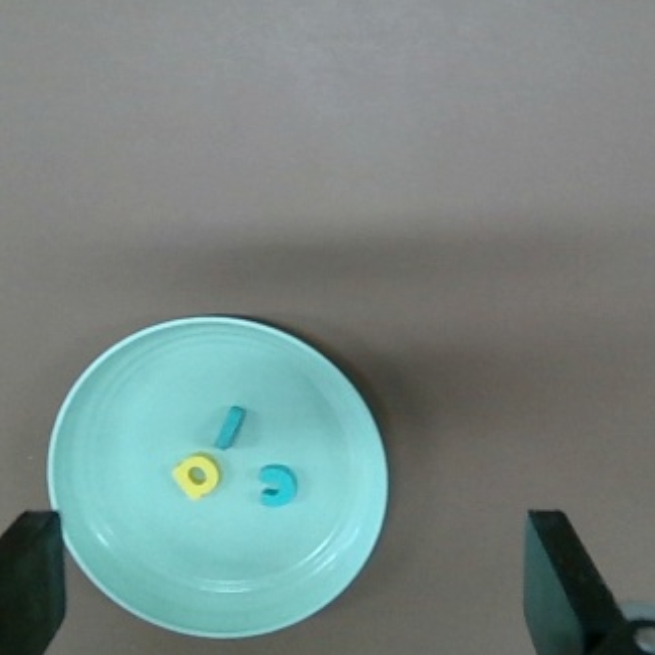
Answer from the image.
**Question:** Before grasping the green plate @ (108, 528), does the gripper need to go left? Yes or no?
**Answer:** yes

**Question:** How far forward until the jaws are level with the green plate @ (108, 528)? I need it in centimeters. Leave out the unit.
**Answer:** 29.9

